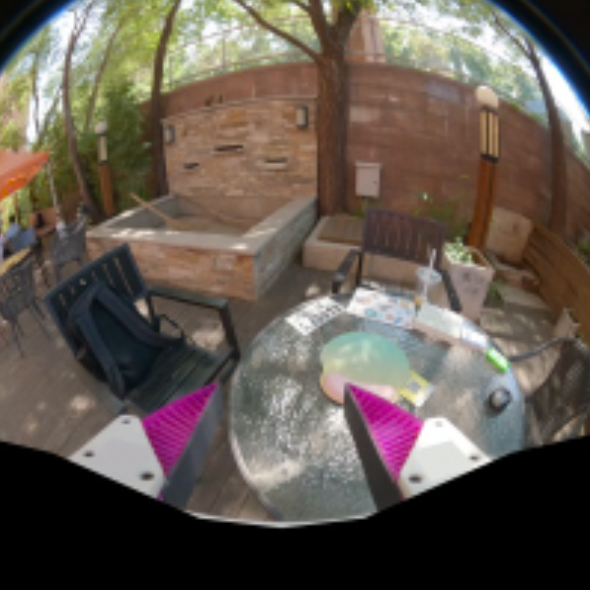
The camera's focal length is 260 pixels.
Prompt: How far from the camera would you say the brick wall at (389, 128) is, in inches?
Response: 106 in

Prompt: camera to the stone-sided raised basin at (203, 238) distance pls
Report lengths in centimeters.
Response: 205 cm

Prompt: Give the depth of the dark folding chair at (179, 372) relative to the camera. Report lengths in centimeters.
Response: 95 cm

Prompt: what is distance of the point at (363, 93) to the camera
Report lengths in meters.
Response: 2.52 m

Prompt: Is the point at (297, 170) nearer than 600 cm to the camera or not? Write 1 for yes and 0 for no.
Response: 1

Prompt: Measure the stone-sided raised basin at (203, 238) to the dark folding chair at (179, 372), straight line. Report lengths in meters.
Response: 1.39 m

